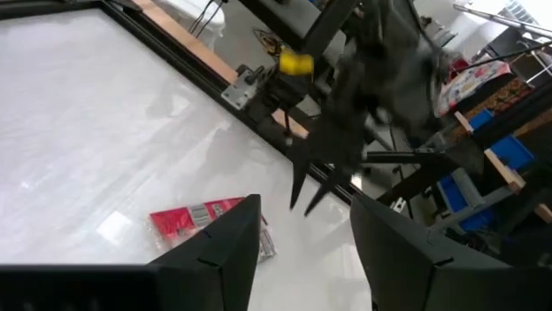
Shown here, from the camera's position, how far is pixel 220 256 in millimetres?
62

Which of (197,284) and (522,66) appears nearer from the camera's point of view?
(197,284)

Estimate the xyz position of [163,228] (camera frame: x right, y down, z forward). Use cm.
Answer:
(-13.8, 8.9, 35.1)

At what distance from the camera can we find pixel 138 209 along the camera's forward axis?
34.9 cm

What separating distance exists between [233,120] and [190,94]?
0.10 meters

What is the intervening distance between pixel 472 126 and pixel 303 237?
3.23m

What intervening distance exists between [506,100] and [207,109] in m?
4.24

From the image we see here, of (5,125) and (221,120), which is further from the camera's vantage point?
(221,120)

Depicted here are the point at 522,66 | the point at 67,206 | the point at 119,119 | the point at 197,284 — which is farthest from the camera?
the point at 522,66

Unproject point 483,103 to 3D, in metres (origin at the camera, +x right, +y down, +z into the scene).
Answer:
(2.712, -0.682, 3.667)

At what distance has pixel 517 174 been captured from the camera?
2.44 meters

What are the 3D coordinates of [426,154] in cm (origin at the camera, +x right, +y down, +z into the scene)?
(30.4, -0.2, 56.8)

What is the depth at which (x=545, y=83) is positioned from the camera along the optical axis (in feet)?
1.56

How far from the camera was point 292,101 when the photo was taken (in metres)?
0.58

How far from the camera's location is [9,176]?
0.29 metres

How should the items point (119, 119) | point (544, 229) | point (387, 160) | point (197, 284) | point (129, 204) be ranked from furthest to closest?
point (544, 229)
point (387, 160)
point (119, 119)
point (129, 204)
point (197, 284)

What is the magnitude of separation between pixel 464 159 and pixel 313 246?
33.9 cm

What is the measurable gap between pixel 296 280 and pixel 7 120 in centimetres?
41.5

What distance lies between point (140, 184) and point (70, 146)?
0.09 m

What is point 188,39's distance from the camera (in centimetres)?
66.7

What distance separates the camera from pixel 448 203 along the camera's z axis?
2714mm

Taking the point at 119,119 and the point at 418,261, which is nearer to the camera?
the point at 418,261

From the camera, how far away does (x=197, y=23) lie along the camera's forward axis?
1.38 metres
